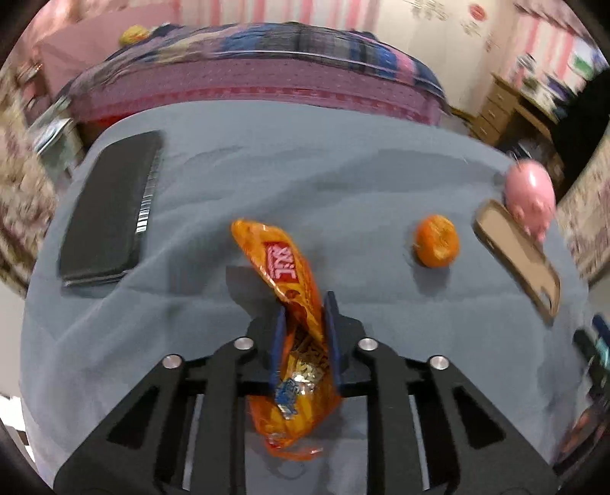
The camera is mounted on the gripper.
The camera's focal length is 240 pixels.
Query: Please tell me the depth of the orange peel at pixel (435, 240) as seen from the camera. (Unit: meters) Format: JSON
Result: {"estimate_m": 0.140}
Query: Please verify whether the lens is less than 0.06 meters from the orange snack wrapper at pixel (285, 274). Format: JSON
Result: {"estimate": false}
Query: Distance of the black tablet at pixel (110, 209) from camera < 0.1 meters? Format: JSON
Result: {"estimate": false}
Query: is the surface at (129, 197) behind the surface at (342, 347) depth-wise
Format: JSON
Result: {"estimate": true}
